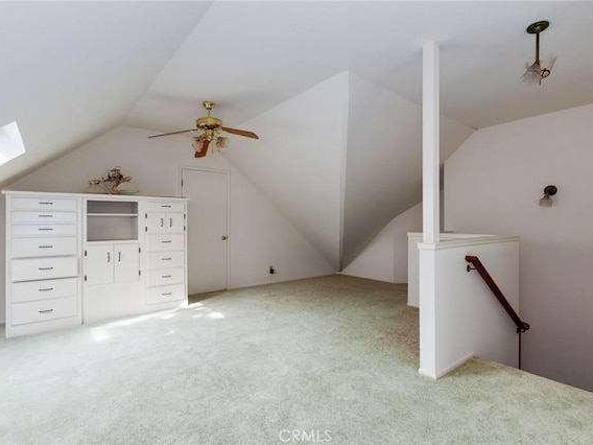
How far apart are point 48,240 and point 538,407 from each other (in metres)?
4.45

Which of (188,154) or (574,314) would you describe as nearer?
(574,314)

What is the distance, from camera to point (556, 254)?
3862mm

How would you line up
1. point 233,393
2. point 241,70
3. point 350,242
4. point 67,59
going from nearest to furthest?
point 67,59, point 233,393, point 241,70, point 350,242

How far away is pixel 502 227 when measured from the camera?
4.38m

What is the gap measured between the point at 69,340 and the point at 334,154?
11.0ft

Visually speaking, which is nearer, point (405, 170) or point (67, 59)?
point (67, 59)

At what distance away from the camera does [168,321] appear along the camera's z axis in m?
3.58

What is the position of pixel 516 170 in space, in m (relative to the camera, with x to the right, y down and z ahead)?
(3.03, -0.71, 4.20)

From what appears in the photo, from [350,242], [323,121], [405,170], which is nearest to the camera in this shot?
[323,121]

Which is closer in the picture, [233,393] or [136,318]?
[233,393]

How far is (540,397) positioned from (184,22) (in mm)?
3317

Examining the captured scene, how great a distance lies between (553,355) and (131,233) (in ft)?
18.8

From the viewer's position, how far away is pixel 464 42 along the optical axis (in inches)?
94.2

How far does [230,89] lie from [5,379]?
3022 millimetres

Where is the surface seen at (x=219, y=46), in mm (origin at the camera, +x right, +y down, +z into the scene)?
(-589, -1359, 2428)

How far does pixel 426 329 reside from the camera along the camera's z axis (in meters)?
2.30

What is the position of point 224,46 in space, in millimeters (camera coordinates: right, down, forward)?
(-549, -1360, 2429)

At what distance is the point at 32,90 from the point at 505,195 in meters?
5.13

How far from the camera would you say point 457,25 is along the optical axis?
2.19 meters

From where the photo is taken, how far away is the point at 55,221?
341 centimetres

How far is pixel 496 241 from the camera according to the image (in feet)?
9.72

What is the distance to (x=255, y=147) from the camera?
4615mm
